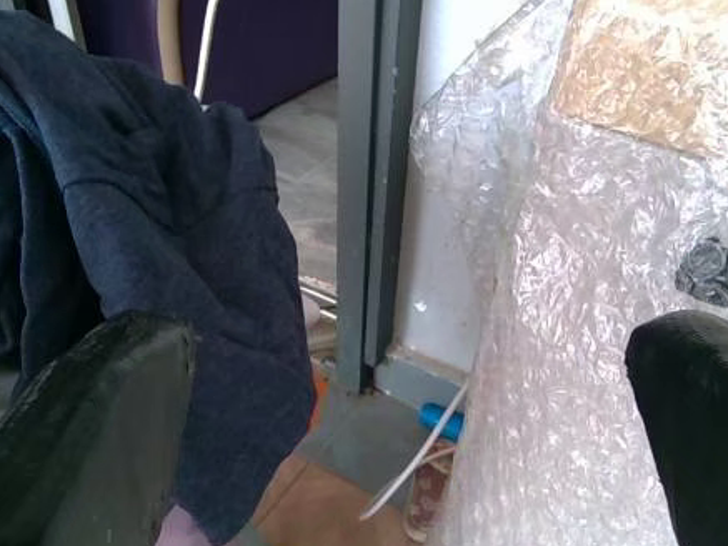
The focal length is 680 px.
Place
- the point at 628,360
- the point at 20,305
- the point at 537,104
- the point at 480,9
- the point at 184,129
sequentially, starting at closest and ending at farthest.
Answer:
the point at 628,360 → the point at 537,104 → the point at 20,305 → the point at 184,129 → the point at 480,9

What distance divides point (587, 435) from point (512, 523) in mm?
55

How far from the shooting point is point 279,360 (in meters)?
0.312

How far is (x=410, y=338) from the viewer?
950 mm

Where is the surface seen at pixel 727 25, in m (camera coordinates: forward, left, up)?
(0.158, -0.084, 0.057)

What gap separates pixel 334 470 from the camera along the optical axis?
3.055ft

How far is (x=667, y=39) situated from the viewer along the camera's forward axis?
16.7cm

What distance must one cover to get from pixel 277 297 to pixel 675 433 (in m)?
0.257

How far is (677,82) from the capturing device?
16.6 centimetres

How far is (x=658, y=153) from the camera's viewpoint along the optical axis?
171 millimetres

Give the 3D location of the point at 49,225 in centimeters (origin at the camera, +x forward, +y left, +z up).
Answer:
(26.4, 12.5, 1.9)

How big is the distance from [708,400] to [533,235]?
0.127 meters

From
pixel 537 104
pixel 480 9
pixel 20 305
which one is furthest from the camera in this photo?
pixel 480 9

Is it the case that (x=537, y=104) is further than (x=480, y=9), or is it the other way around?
(x=480, y=9)

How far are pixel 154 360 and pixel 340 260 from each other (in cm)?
84.7

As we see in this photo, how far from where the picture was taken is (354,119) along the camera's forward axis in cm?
82.3

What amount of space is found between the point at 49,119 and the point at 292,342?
5.67 inches

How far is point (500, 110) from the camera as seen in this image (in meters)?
0.218

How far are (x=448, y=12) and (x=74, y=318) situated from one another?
605 mm

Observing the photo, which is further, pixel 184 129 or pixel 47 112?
pixel 184 129

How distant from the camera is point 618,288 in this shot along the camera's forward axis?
7.22 inches

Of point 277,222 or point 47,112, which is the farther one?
point 277,222

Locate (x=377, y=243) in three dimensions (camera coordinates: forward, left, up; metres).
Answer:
(0.904, -0.017, 0.038)
